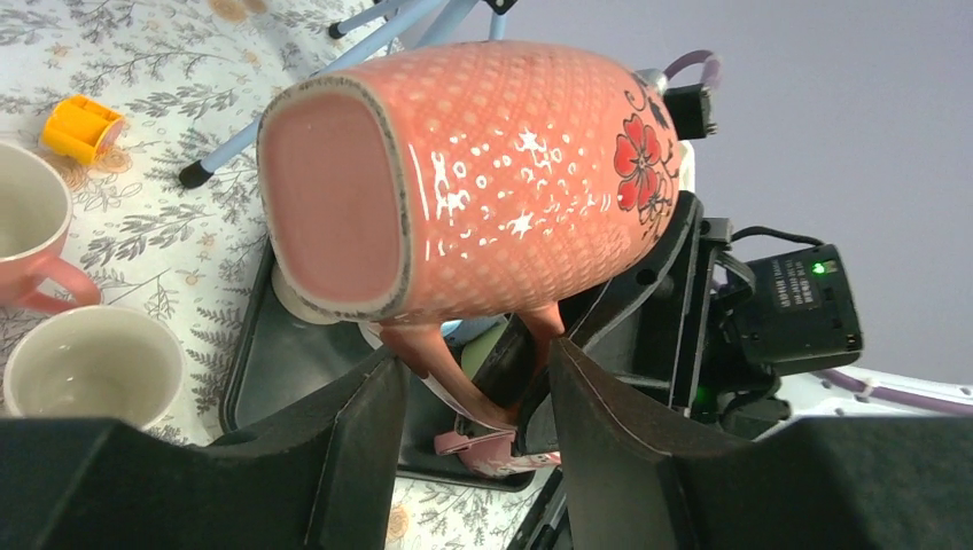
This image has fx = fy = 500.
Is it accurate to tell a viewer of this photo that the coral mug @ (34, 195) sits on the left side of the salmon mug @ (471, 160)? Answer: Yes
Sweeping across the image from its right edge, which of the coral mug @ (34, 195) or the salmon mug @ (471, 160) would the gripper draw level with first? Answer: The salmon mug
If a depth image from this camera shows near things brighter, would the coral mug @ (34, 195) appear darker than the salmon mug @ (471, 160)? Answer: Yes
